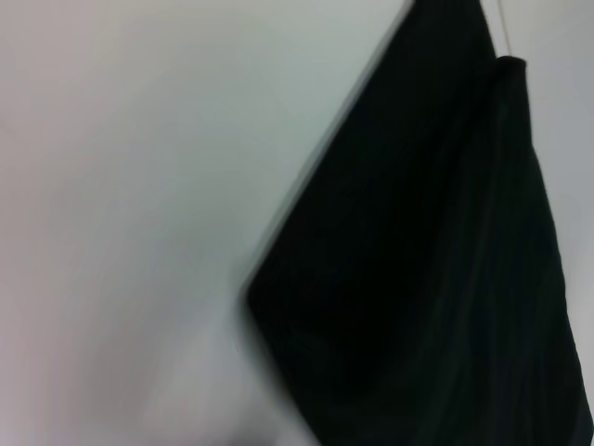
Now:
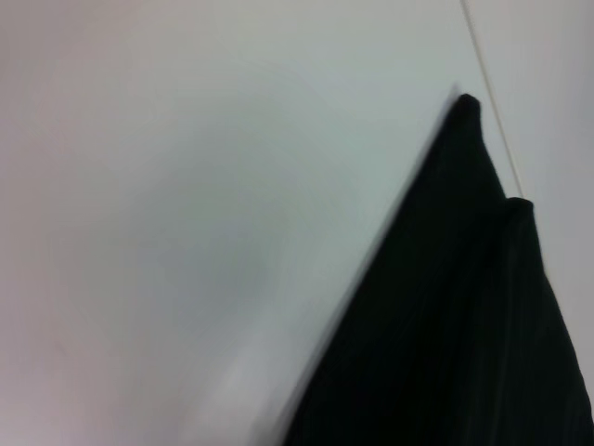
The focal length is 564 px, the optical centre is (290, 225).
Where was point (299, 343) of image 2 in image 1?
[275, 178]
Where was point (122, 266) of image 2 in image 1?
[69, 50]
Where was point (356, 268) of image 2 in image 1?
[339, 109]
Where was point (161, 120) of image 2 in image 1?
out of view
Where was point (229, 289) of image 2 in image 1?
[198, 104]
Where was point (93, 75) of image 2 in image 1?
out of view
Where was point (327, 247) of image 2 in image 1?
[307, 79]
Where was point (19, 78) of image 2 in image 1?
out of view
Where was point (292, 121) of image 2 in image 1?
out of view
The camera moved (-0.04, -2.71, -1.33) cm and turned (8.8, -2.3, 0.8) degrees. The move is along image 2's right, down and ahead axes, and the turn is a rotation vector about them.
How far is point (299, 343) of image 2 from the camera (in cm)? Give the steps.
Match in image 1: (275, 178)
Lens distortion: small
With the camera's turn undone = (275, 178) rotated by (-8.8, 2.3, -0.8) degrees = (298, 265)
Parallax in y = 265 - 343 = -78 px
Pixels from centre = 265 - 225 = 40 px
Depth = (focal length × move down - pixels from centre × move ahead) / parallax = (564 × (-2.71) - 40 × (-1.33)) / (-78) = (-1528.44 - (-53.2)) / (-78) = -1475.24 / (-78) = 18.9 cm
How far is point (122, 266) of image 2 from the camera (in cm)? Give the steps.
Match in image 1: (69, 50)
Lens distortion: small
With the camera's turn undone = (69, 50) rotated by (-8.8, 2.3, -0.8) degrees = (100, 146)
Parallax in y = 146 - 266 = -120 px
Pixels from centre = 146 - 225 = -79 px
Depth = (focal length × move down - pixels from centre × move ahead) / parallax = (564 × (-2.71) - (-79) × (-1.33)) / (-120) = (-1528.44 - 105.07) / (-120) = -1633.51 / (-120) = 13.6 cm
